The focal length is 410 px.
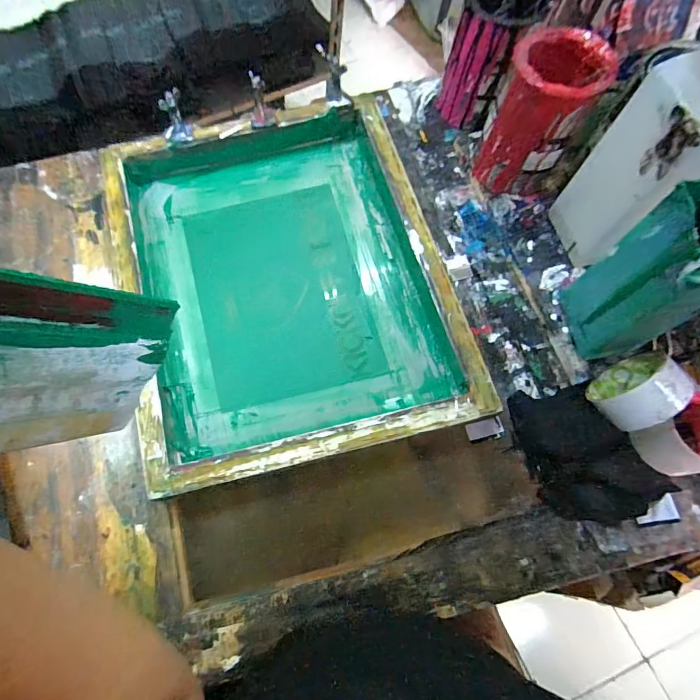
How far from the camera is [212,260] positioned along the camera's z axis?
58.2cm

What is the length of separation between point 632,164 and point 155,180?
588mm

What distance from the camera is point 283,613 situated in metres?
0.40

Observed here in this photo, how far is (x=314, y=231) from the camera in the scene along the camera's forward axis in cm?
61.7

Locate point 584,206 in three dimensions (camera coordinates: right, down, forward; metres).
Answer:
(0.278, -0.168, 0.557)

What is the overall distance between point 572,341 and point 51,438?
0.55 meters

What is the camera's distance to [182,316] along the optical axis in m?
0.53

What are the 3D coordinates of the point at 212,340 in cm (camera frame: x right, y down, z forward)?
(-18.1, -1.1, 52.5)

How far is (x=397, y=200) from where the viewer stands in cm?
59.1

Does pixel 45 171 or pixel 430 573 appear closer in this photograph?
pixel 430 573

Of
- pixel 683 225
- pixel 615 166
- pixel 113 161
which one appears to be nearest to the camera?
pixel 683 225

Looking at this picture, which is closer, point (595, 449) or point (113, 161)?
point (595, 449)

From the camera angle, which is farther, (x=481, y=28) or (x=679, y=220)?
(x=481, y=28)

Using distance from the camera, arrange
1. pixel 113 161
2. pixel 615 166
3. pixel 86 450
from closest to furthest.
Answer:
1. pixel 86 450
2. pixel 615 166
3. pixel 113 161

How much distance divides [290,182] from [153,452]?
441mm

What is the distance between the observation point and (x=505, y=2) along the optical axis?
2.052ft

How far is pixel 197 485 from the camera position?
417 mm

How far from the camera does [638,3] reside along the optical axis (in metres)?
0.56

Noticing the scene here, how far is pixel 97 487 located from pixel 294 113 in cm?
57.9

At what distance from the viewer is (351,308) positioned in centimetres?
56.2

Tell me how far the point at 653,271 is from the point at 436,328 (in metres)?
0.22

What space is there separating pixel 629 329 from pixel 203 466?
0.48 m

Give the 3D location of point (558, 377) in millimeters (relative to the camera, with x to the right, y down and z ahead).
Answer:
(249, 37, 531)
